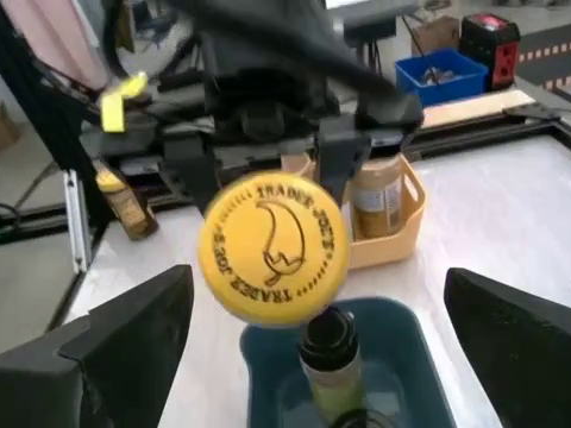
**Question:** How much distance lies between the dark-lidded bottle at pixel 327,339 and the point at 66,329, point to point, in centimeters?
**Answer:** 22.7 cm

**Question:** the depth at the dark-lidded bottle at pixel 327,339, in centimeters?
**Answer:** 27.3 cm

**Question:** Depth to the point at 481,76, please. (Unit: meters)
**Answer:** 2.565 m

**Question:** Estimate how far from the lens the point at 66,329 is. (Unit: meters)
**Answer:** 0.067 m

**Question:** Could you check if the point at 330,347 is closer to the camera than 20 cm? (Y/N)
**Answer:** N

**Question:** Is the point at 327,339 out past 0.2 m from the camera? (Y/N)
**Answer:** Y

